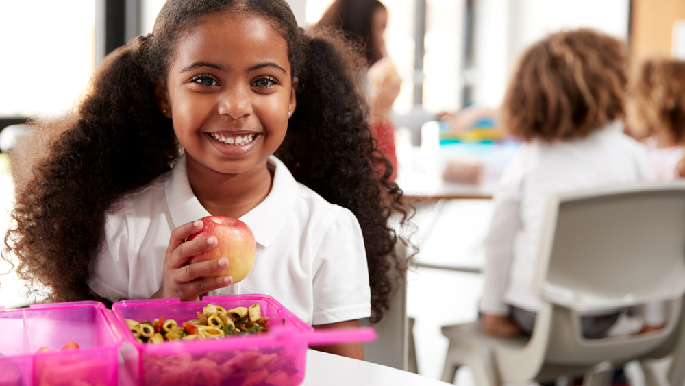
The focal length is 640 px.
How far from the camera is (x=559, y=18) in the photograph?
6.32 meters

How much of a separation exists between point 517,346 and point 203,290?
3.06ft

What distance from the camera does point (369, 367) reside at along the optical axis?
77 centimetres

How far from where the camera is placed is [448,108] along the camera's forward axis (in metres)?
6.36

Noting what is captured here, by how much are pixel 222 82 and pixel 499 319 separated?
3.45 ft

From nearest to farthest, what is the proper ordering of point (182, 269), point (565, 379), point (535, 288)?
point (182, 269)
point (535, 288)
point (565, 379)

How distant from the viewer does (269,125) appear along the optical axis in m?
0.89

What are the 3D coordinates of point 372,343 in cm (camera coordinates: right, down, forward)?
(5, 26, 111)

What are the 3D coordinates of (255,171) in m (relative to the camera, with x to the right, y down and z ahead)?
(-0.13, -0.03, 0.99)

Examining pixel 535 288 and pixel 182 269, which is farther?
pixel 535 288

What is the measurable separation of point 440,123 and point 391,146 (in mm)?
1640

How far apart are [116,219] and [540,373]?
3.12 ft

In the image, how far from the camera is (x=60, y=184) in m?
0.94

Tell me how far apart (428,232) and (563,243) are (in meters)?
0.29

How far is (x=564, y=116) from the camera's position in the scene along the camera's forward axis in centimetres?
168

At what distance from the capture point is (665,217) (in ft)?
4.49

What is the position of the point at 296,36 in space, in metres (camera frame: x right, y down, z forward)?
(-0.07, -0.23, 0.96)

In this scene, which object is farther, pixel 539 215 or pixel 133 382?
pixel 539 215

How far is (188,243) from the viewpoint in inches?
31.1

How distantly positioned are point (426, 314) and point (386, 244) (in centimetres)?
200

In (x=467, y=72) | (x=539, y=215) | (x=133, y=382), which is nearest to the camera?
(x=133, y=382)

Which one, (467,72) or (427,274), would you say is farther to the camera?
(467,72)

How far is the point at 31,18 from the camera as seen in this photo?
1.87 m
